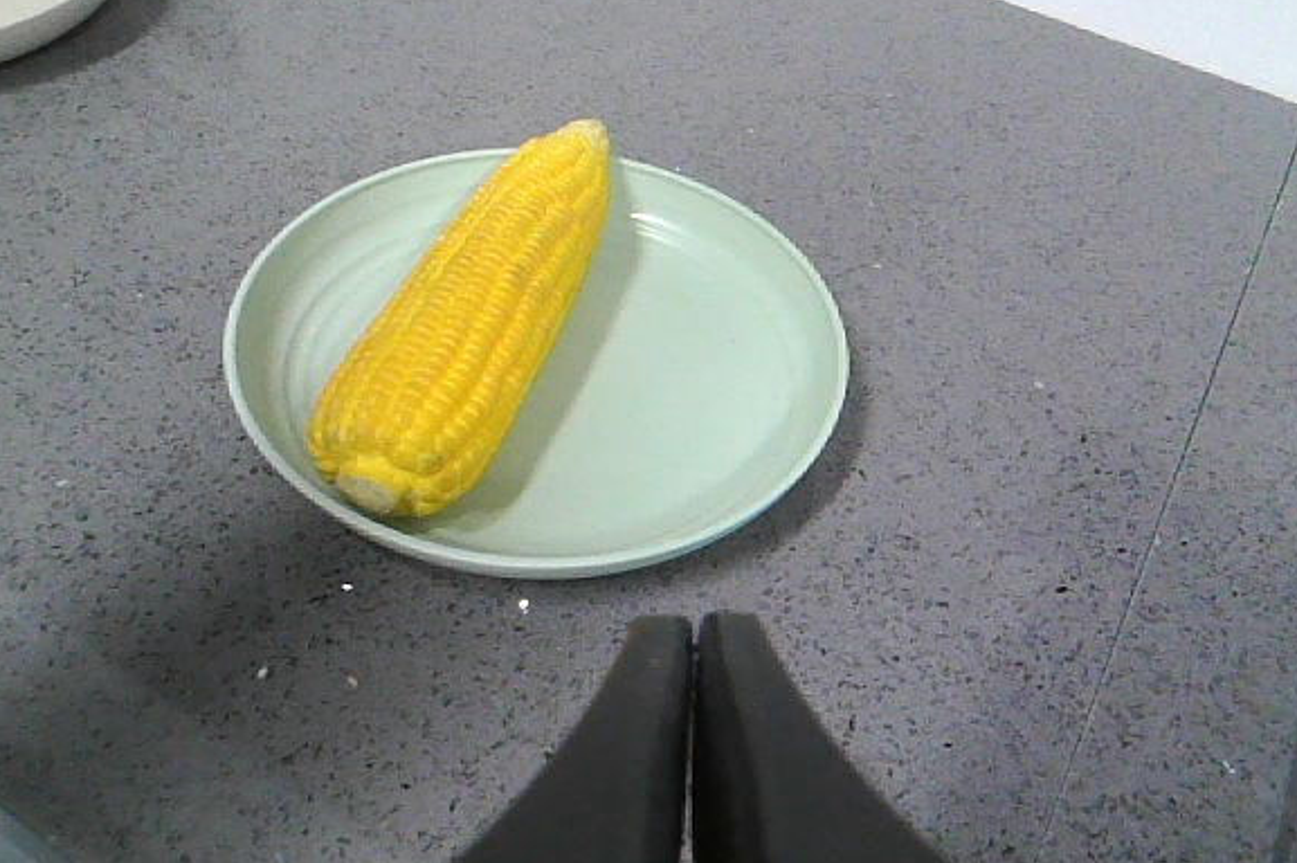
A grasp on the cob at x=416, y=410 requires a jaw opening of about 0.047m.
